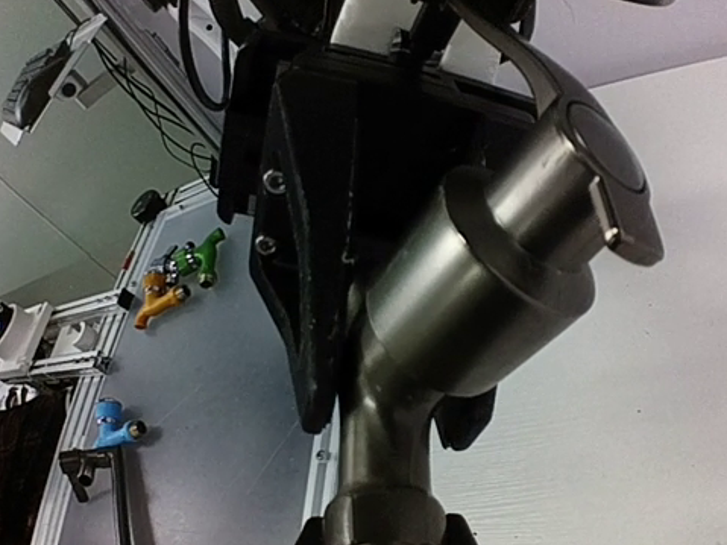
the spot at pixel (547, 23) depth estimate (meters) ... 0.55
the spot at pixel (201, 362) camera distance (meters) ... 0.64
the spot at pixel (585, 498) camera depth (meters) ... 0.34
